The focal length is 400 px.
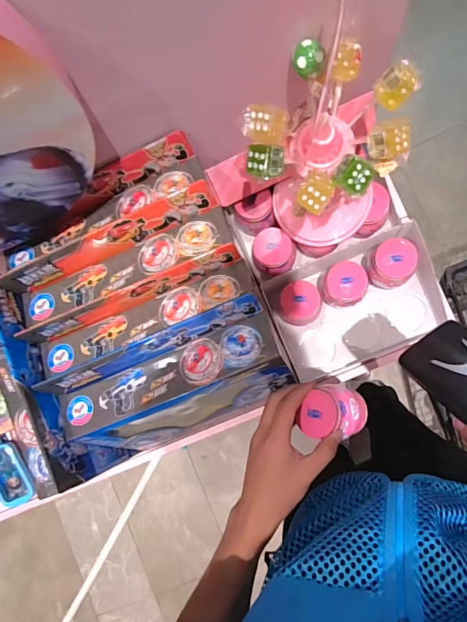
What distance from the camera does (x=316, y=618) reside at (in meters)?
0.28

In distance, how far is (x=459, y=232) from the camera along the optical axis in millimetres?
1478

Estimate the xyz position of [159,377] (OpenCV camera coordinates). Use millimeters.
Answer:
(-84, 80, 458)

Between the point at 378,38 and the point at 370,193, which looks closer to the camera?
the point at 378,38

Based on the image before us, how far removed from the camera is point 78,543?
156.3 cm

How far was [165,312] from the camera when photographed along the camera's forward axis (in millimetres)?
468

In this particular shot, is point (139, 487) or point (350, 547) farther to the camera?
point (139, 487)

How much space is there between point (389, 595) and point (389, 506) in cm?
8.6

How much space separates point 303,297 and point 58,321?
1.039ft

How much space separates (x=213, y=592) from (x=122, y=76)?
0.51m

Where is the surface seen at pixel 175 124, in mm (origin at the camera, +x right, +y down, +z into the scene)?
(-60, -194, 451)

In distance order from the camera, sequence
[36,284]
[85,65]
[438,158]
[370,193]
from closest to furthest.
[85,65] < [36,284] < [370,193] < [438,158]

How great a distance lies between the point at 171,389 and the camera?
45.3cm

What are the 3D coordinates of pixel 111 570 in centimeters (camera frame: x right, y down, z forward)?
(-49.6, 107.1, 155.0)

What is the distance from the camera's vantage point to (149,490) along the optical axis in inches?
61.38

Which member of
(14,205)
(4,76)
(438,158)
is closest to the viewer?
(4,76)

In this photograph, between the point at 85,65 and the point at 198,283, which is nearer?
the point at 85,65

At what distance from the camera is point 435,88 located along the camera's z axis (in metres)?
1.54

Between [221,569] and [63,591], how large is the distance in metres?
1.61

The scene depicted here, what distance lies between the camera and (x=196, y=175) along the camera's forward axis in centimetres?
48.5

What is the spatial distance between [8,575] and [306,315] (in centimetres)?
186.9

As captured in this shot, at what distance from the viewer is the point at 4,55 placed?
0.880ft
